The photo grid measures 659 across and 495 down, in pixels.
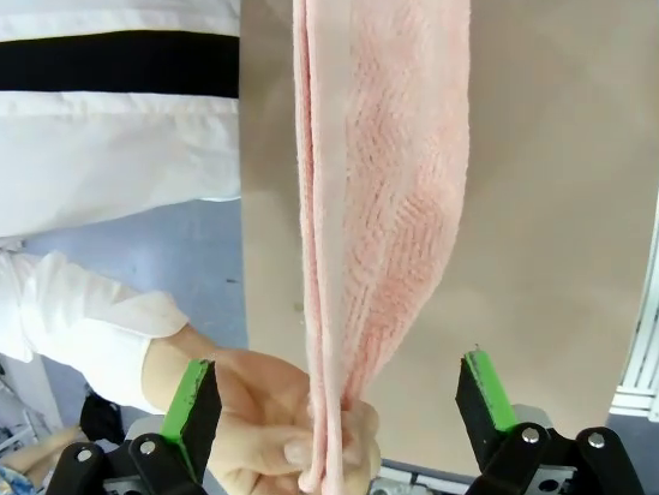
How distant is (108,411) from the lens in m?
2.442

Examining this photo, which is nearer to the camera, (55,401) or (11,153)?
(11,153)

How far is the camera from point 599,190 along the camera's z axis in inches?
18.29

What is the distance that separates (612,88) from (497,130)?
0.532 feet

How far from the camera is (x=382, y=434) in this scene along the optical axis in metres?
0.676

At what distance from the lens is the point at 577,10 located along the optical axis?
418 millimetres

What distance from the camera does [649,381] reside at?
605 millimetres

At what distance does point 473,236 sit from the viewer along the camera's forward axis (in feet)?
1.787

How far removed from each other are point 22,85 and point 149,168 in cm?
21.4

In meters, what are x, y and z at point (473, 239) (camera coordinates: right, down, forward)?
(0.187, -0.010, 0.546)

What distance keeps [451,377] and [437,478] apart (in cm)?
137.2

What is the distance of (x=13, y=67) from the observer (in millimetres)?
333

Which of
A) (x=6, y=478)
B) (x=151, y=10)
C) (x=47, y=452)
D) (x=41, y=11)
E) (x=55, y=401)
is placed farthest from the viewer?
(x=55, y=401)

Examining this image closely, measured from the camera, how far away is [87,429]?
2.334 meters

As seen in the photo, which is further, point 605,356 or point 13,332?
point 605,356

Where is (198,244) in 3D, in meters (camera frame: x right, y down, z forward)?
(-0.575, -0.013, 1.857)

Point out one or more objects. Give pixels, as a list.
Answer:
- towel (378, 190)

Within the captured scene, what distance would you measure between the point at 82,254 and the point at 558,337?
245.4 cm
